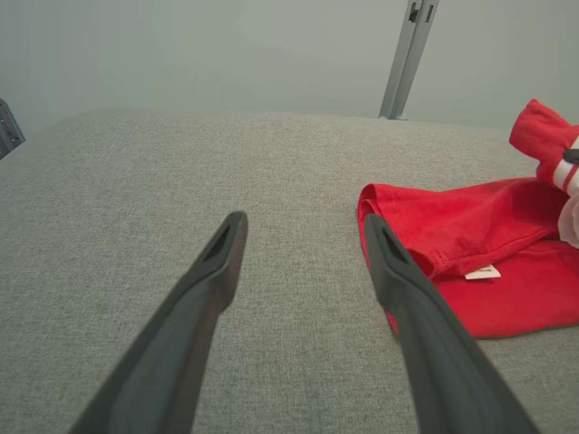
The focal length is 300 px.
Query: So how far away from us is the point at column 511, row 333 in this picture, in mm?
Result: Roughly 187mm.
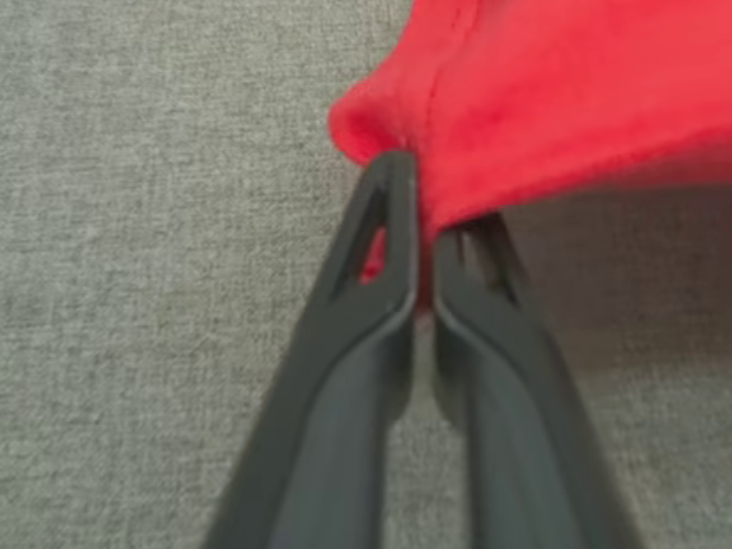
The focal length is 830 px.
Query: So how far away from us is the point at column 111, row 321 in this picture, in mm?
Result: Roughly 155mm.
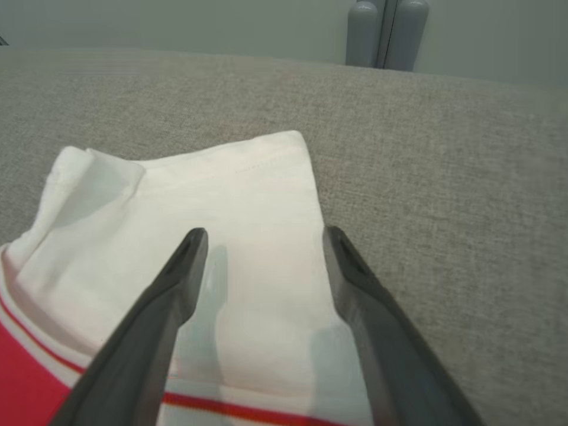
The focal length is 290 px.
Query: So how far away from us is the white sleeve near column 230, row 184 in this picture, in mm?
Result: Roughly 132mm.
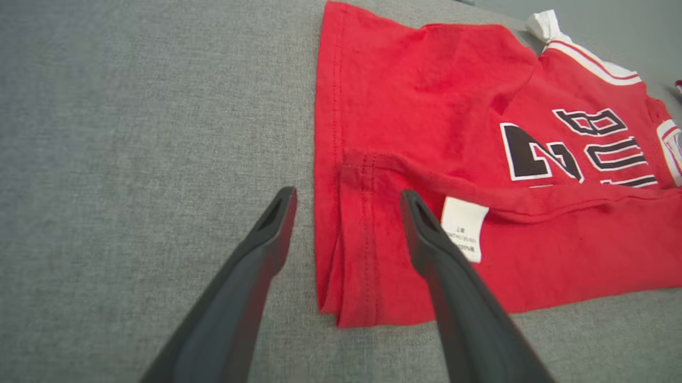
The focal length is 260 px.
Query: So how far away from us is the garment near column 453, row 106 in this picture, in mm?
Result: Roughly 186mm.
